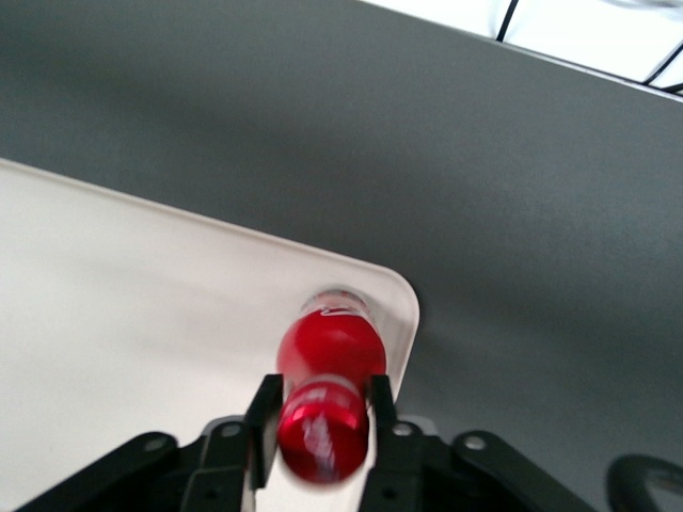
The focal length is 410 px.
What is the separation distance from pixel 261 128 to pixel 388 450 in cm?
26.0

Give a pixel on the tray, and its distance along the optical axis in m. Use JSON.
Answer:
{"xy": [129, 300], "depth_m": 0.308}

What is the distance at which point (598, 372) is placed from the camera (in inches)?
12.04

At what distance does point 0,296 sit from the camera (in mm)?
308

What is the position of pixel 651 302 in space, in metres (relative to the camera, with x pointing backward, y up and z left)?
(-0.305, -0.034, -0.229)

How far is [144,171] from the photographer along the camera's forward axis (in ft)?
1.00

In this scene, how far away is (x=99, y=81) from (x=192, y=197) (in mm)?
112

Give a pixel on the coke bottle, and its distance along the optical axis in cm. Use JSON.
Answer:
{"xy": [328, 373], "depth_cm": 12.4}

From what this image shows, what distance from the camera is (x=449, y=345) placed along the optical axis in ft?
1.00

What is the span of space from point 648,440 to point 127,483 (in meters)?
0.36

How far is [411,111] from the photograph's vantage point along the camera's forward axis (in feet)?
1.00

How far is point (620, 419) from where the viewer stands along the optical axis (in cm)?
30.6

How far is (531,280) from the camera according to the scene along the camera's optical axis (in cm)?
30.5

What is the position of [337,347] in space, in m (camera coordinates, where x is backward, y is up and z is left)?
(-0.148, -0.033, 0.003)

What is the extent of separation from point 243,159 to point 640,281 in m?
0.31

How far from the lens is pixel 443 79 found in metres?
0.30
